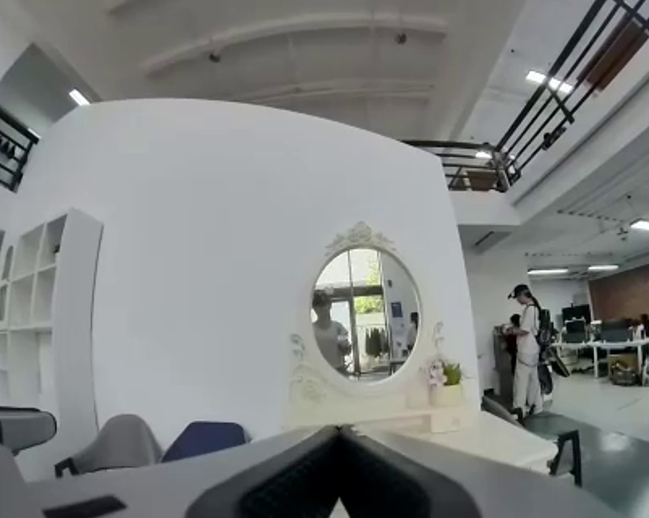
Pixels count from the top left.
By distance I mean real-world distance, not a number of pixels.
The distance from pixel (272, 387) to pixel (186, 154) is 1368 millimeters.
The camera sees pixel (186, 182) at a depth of 1261 millimeters.
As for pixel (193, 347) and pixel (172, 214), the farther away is pixel (172, 214).
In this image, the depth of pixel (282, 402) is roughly 881 millimeters.
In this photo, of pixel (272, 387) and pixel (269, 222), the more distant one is pixel (269, 222).
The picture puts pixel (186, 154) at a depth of 1340 millimeters.
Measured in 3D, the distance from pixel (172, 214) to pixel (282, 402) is 1082 millimeters.
